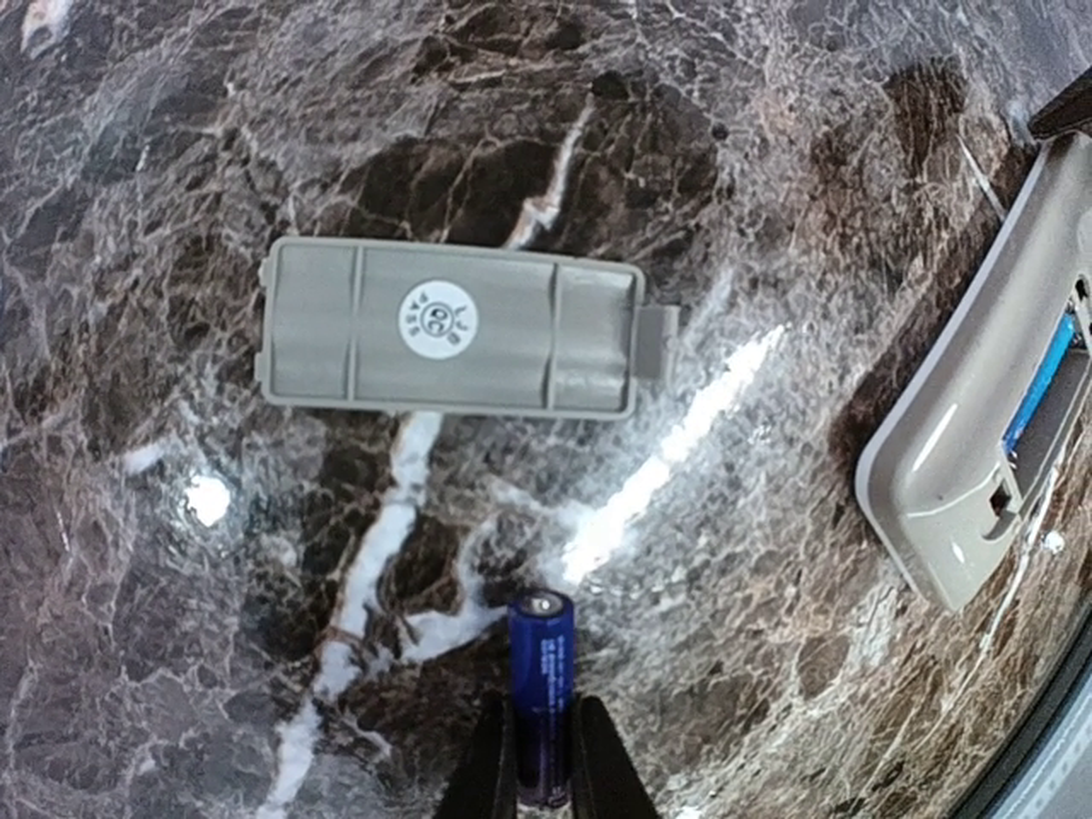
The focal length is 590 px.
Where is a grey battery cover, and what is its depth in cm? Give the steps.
Location: (453, 328)
Endpoints: (265, 319), (669, 341)
Apparent span = √((669 - 265)² + (341 - 319)²) = 405 px
Physical span ≈ 5.8 cm
Depth = focal length × physical span / apparent span = 590 × 5.8 / 405 = 8.4 cm
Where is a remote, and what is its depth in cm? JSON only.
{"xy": [999, 427], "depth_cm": 8.8}
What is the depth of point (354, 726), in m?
0.089
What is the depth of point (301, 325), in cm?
7.8
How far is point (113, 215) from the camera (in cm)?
7.1
